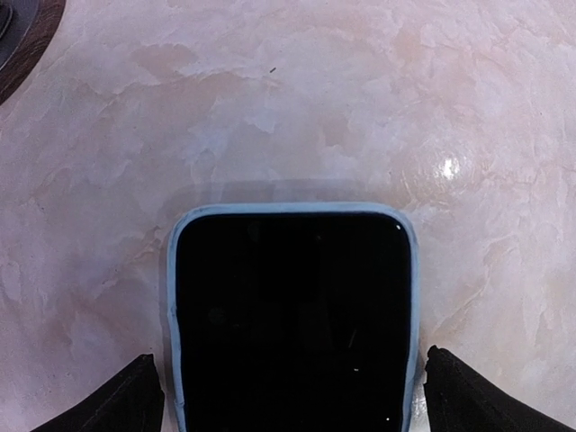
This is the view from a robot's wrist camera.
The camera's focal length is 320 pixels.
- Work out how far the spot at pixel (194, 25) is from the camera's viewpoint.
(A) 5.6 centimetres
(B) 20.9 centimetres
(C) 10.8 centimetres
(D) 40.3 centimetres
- (C) 10.8 centimetres
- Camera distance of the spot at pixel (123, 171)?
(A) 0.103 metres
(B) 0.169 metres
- (A) 0.103 metres
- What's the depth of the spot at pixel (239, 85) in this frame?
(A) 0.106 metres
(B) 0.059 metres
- (A) 0.106 metres
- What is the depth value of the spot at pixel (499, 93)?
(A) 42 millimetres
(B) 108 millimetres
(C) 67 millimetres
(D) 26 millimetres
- (B) 108 millimetres
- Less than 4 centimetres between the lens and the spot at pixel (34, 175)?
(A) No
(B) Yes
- (A) No
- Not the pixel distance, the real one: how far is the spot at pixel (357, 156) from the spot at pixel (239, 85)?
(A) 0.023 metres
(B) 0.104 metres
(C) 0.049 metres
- (C) 0.049 metres
